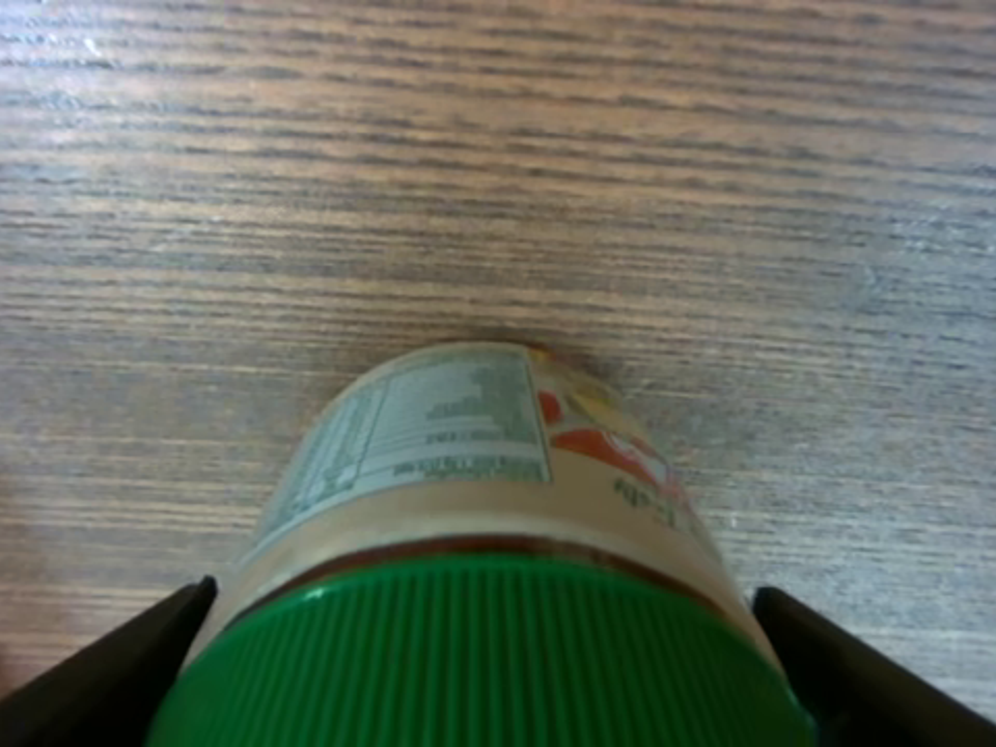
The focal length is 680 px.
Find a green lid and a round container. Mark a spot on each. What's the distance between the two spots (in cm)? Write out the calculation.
Green lid: at (451, 650), depth ≈ 4.9 cm
Round container: at (478, 598), depth ≈ 5.2 cm
Gap across the image ≈ 0.3 cm
Depth gap = 5.2 − 4.9 = 0.3 cm
Straight-line distance = √(gap across the image² + depth gap²) = √(0.3² + 0.3²) = 0.4 cm
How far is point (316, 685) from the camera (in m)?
0.05
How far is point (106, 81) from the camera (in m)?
0.10
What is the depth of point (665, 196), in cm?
10.6
